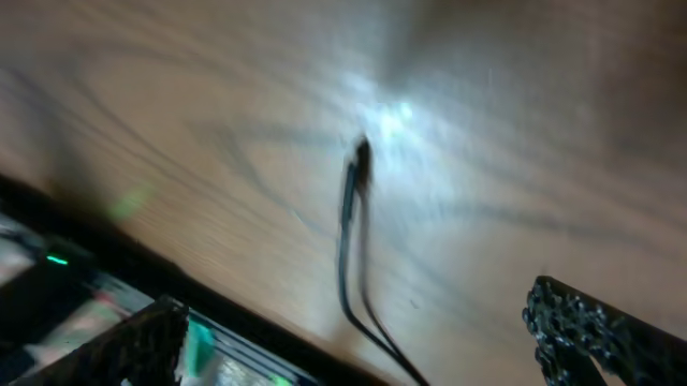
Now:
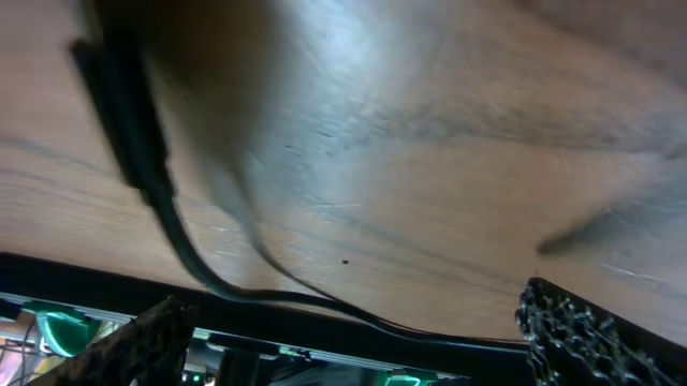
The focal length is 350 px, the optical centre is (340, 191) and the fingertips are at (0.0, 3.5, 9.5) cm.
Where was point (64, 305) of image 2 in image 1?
[209, 321]
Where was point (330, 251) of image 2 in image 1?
[406, 294]
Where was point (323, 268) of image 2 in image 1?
[399, 311]
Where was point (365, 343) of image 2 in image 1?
out of view
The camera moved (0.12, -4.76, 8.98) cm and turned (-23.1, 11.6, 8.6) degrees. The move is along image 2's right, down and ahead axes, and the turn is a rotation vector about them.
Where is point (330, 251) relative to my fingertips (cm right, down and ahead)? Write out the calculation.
Match in image 1: (406, 294)
Lens distortion: small
With the camera's turn undone = (406, 294) rotated by (23.1, -11.6, -8.6) degrees = (336, 144)
Parallax in y = 144 - 251 = -107 px
Pixels from centre = 144 - 191 = -47 px
Depth = (focal length * move down - pixels from centre * move ahead) / parallax = (350 * (-4.76) - (-47) * 8.98) / (-107) = (-1666 - (-422.06)) / (-107) = -1243.94 / (-107) = 11.6 cm
Right of the camera = (x - centre x) * depth / focal length = (330 - 340) * 11.6 / 350 = -0.3 cm
Down from the camera = (y - centre y) * depth / focal length = (251 - 191) * 11.6 / 350 = 2.0 cm
From the fingertips = (right, down, depth) - fingertips = (-0.3, 2.0, 11.6) - (0.0, 3.5, 9.5) = (-0.3, -1.5, 2.1) cm
Between the fingers? no
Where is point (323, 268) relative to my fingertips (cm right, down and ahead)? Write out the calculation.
Match in image 1: (399, 311)
Lens distortion: small
With the camera's turn undone = (399, 311) rotated by (23.1, -11.6, -8.6) degrees = (332, 161)
Parallax in y = 161 - 268 = -107 px
Pixels from centre = 161 - 191 = -30 px
Depth = (focal length * move down - pixels from centre * move ahead) / parallax = (350 * (-4.76) - (-30) * 8.98) / (-107) = (-1666 - (-269.4)) / (-107) = -1396.6 / (-107) = 13.1 cm
Right of the camera = (x - centre x) * depth / focal length = (323 - 340) * 13.1 / 350 = -0.6 cm
Down from the camera = (y - centre y) * depth / focal length = (268 - 191) * 13.1 / 350 = 2.9 cm
From the fingertips = (right, down, depth) - fingertips = (-0.6, 2.9, 13.1) - (0.0, 3.5, 9.5) = (-0.6, -0.6, 3.6) cm
Between the fingers? no
